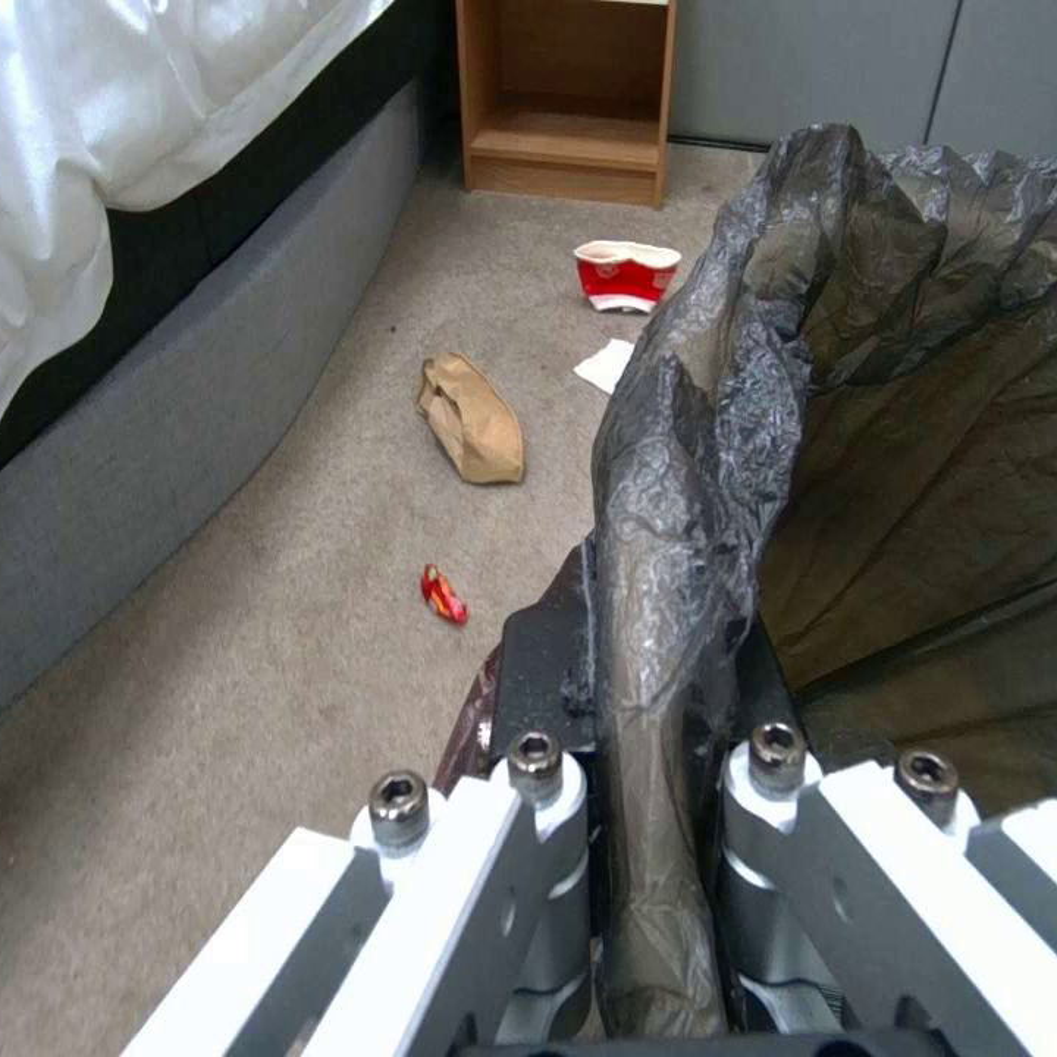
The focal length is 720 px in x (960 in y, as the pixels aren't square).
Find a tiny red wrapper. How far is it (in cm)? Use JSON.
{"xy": [444, 592], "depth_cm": 75.1}
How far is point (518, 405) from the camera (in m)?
0.975
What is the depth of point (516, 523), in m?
0.835
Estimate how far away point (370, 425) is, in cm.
92.9
